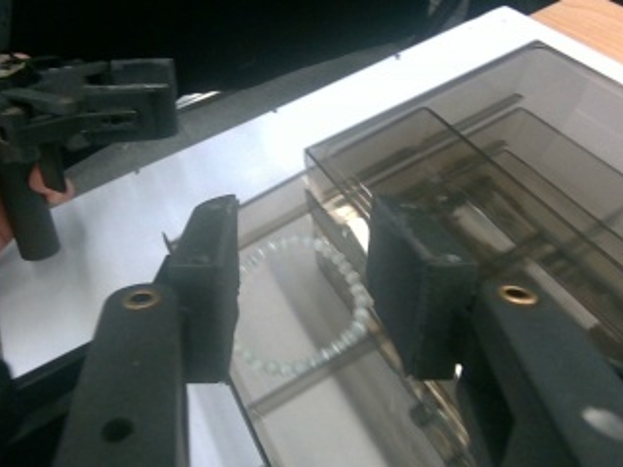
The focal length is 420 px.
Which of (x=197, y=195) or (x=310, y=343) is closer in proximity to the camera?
(x=310, y=343)

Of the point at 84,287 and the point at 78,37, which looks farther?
the point at 78,37

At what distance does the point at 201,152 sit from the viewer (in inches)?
13.20

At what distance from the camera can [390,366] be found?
22.8cm

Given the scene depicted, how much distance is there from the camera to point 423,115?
0.653 ft

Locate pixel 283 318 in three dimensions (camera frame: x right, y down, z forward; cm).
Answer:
(-1.7, 5.0, 24.9)

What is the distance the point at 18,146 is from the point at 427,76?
0.31m

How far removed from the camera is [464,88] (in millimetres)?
210

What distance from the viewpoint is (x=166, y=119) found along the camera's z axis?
193mm

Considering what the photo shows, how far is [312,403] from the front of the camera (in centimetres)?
22.0

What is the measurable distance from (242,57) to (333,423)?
129.9 cm

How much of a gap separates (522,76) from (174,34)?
46.06 inches

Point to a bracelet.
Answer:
(304,308)

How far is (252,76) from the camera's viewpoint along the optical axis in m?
1.38

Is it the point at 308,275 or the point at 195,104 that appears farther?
the point at 195,104

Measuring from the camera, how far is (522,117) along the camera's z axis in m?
0.25

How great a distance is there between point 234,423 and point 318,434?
0.04 m

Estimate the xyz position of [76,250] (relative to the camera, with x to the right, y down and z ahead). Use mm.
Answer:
(-169, 12, 290)
